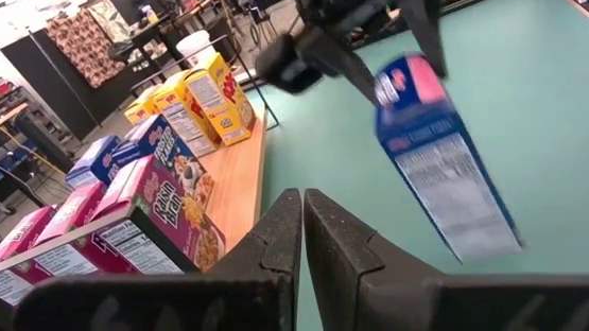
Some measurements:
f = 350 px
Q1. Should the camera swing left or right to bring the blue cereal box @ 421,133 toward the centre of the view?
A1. Right

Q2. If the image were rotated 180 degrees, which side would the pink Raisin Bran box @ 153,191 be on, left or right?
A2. Right

